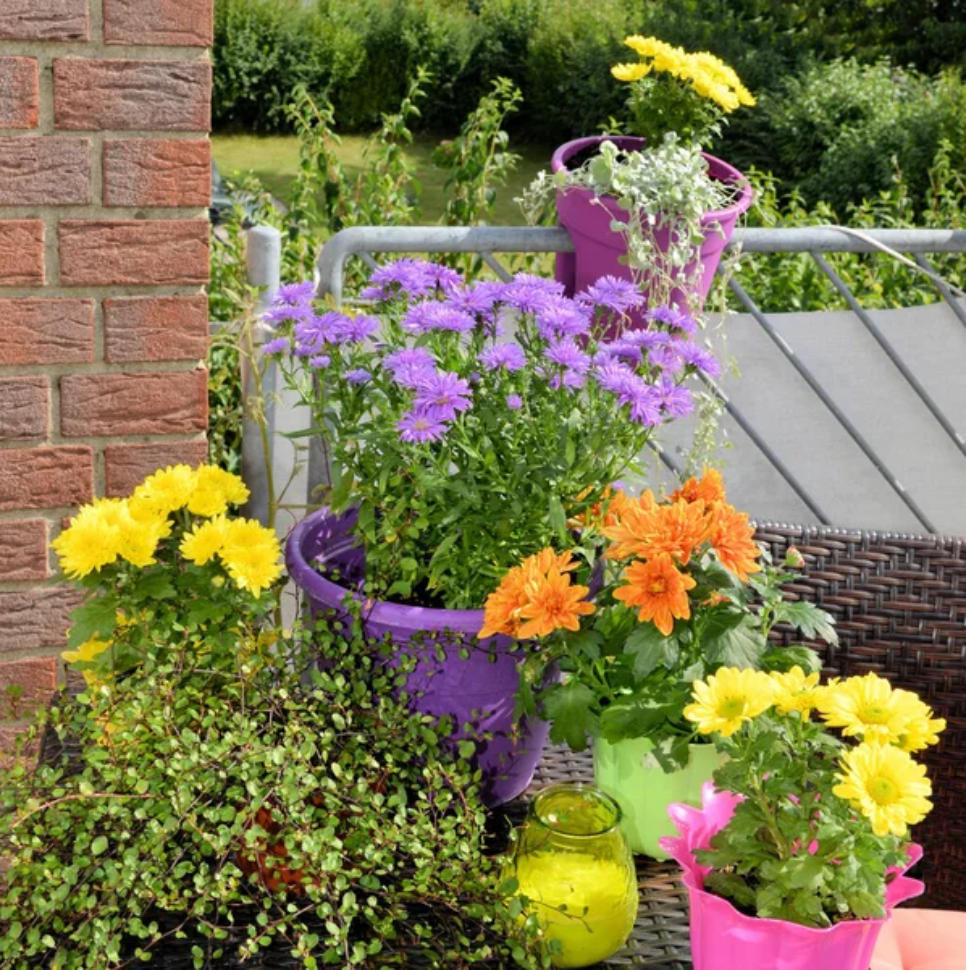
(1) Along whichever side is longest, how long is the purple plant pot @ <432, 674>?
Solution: Around 29 cm.
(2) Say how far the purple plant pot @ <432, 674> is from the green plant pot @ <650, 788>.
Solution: Around 21 cm.
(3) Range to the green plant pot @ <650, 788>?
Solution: Around 190 cm.
